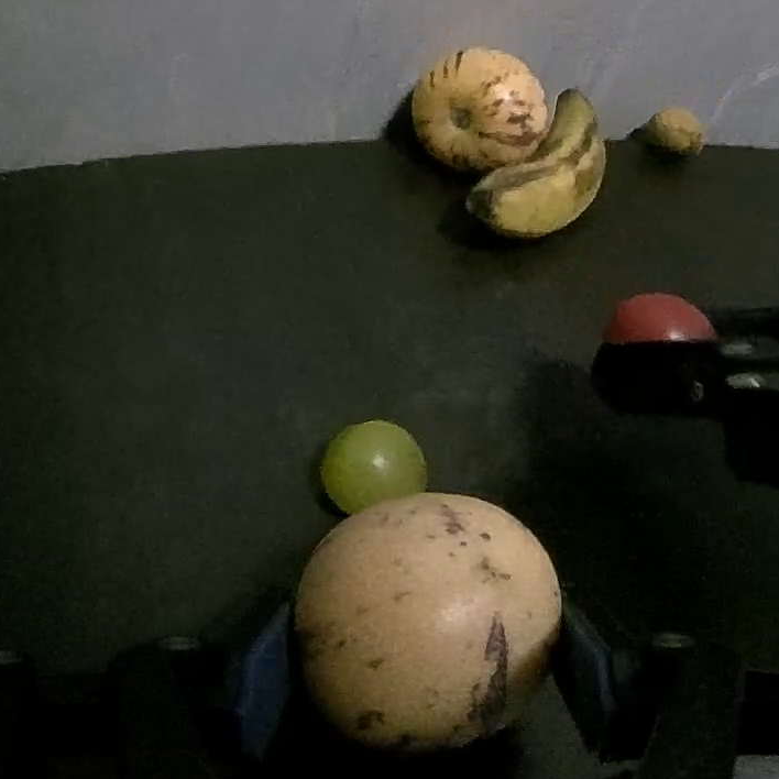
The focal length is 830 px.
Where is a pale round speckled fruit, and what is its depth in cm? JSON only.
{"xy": [426, 620], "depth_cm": 12.9}
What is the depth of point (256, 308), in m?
0.284
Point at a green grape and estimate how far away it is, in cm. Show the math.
Position in the image: (374, 465)
Opposite edges: (318, 481), (419, 446)
Span in pixels = √((419 − 318)² + (481 − 446)²) = 107 px
Physical span ≈ 2.9 cm
Depth = focal length × physical span / span in pixels = 830 × 2.9 / 107 = 22.5 cm
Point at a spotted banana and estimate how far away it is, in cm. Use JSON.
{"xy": [545, 174], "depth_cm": 31.9}
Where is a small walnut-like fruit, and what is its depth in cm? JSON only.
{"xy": [673, 130], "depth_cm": 41.3}
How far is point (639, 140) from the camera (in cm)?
43.4
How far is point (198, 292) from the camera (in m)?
0.284
